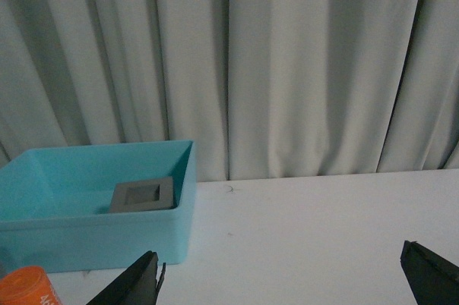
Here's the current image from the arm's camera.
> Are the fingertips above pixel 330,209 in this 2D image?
No.
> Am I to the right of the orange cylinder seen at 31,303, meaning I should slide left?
Yes.
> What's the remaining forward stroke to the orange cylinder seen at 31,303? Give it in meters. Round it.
About 0.13 meters.
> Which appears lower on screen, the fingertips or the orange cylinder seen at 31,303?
The orange cylinder seen at 31,303.
